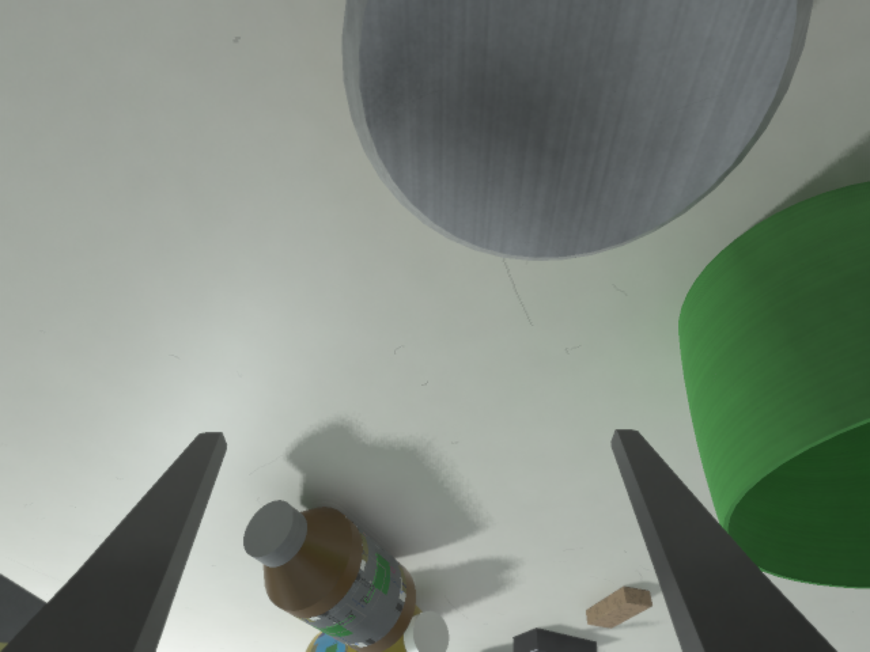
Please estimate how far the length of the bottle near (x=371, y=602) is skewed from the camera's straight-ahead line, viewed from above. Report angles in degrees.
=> about 28 deg
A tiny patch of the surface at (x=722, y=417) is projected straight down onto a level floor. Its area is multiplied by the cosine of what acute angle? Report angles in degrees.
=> about 88 deg
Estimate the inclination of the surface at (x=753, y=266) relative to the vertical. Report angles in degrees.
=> about 8 deg
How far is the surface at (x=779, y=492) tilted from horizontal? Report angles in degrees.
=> about 86 deg
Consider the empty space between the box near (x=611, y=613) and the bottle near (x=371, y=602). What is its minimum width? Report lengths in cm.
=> about 14.6cm
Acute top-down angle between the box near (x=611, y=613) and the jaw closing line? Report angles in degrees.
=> about 77 deg
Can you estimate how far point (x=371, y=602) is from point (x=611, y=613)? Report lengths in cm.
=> about 19.0cm
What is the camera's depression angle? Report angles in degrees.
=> about 45 deg
